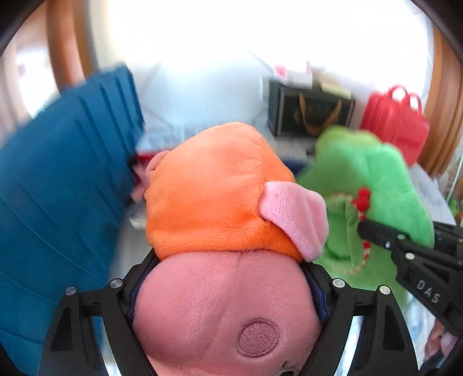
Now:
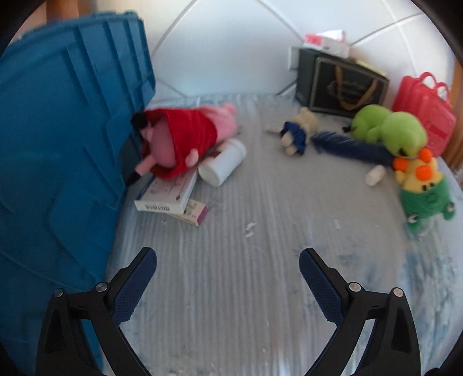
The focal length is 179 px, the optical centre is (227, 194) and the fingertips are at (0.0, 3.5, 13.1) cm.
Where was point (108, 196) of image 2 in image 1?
[113, 217]
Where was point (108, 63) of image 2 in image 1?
[107, 121]
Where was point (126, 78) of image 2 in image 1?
[121, 128]
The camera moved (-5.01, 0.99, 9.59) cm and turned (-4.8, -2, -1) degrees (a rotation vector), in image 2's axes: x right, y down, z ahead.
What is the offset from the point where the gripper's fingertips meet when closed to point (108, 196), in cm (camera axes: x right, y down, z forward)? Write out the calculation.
In image 1: (113, 217)
Lens distortion: too large to triangulate
Depth ≈ 18.8 cm
Right of the camera ≈ -14.9 cm
Down from the camera ≈ 0.3 cm
From the fingertips = (right, down, depth) - fingertips = (-14.9, 0.3, 18.8) - (0.0, 3.5, 13.1) = (-14.9, -3.2, 5.7) cm
Would the fingertips close on that exact spot? no
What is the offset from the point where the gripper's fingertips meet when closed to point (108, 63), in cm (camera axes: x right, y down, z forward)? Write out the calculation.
In image 1: (107, 121)
Lens distortion: too large to triangulate
Depth ≈ 13.8 cm
Right of the camera ≈ -14.9 cm
Down from the camera ≈ -16.3 cm
From the fingertips = (right, down, depth) - fingertips = (-14.9, -16.3, 13.8) - (0.0, 3.5, 13.1) = (-14.9, -19.8, 0.7) cm
Would the fingertips close on that exact spot? no
